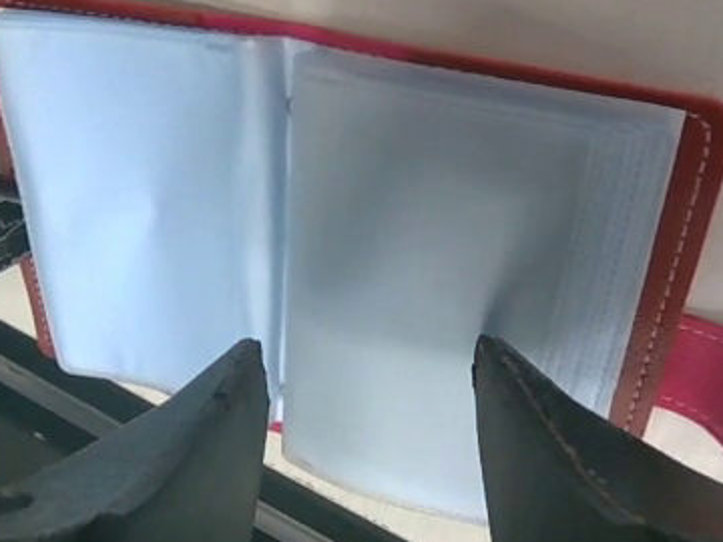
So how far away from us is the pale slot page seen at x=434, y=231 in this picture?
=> about 0.155 metres
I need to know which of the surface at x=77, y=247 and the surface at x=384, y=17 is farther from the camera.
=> the surface at x=77, y=247
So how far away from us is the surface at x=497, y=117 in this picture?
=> about 0.140 metres
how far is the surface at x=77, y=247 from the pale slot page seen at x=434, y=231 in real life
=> about 0.088 metres
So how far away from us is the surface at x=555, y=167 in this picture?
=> about 0.142 metres
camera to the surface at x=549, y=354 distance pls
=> about 0.163 metres
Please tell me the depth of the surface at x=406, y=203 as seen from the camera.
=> about 0.154 metres
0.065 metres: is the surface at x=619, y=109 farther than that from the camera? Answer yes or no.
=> yes
